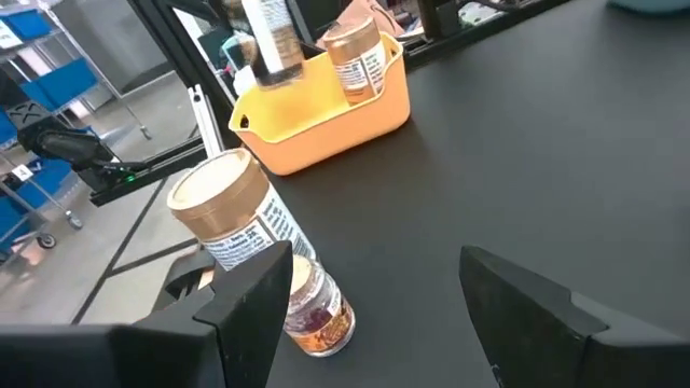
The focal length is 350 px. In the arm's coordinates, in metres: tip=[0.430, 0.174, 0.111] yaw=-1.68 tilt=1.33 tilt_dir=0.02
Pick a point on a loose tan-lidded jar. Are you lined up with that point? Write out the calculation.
Loose tan-lidded jar: at (233, 216)
Spot straight below the gripper: below the picture
Gap right in the picture ≈ -0.091 m
Gap up in the picture ≈ 0.081 m
Picture right, in the arm's axes = (cos(yaw), sin(yaw)) = (cos(-1.68), sin(-1.68)) = (-0.109, -0.994)
Picture up, in the arm's axes = (-sin(yaw), cos(yaw)) = (0.994, -0.109)
Move = gap right × picture right + gap up × picture up = -0.091 × (-0.109, -0.994) + 0.081 × (0.994, -0.109) = (0.090, 0.082) m
Goal = tip + move = (0.430, 0.174) + (0.090, 0.082) = (0.520, 0.256) m
Length of the move = √(0.090² + 0.082²) = 0.122 m
Lined up (within 0.02 m)? 0.122 ≥ 0.02, so no
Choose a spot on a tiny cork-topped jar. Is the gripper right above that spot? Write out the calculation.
Tiny cork-topped jar: at (316, 313)
Spot straight below the gripper: below the picture
Gap right in the picture ≈ -0.066 m
Gap up in the picture ≈ 0.043 m
Picture right, in the arm's axes = (cos(yaw), sin(yaw)) = (cos(-1.68), sin(-1.68)) = (-0.109, -0.994)
Picture up, in the arm's axes = (-sin(yaw), cos(yaw)) = (0.994, -0.109)
Move = gap right × picture right + gap up × picture up = -0.066 × (-0.109, -0.994) + 0.043 × (0.994, -0.109) = (0.050, 0.061) m
Goal = tip + move = (0.430, 0.174) + (0.050, 0.061) = (0.480, 0.235) m
Length of the move = √(0.050² + 0.061²) = 0.079 m
Lined up (within 0.02 m)? 0.079 ≥ 0.02, so no
